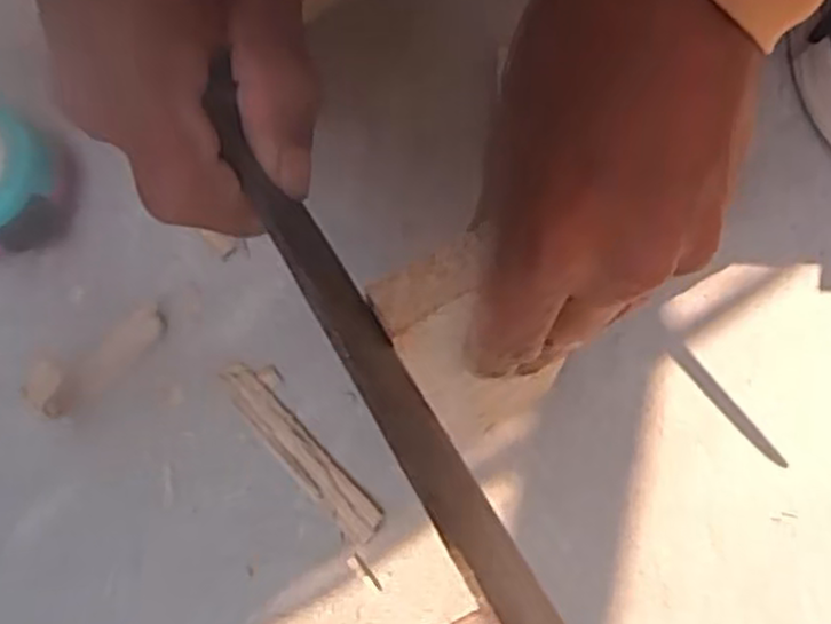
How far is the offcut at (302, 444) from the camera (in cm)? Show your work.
Edges: (235, 364), (372, 538)
Real size ≈ 10.7 cm
Size in the image = √((372 − 235)² + (538 − 364)²) = 221 px
Focal length ≈ 860 px
Distance = focal length × real size / size in the image = 860 × 10.7 / 221 = 41.6 cm
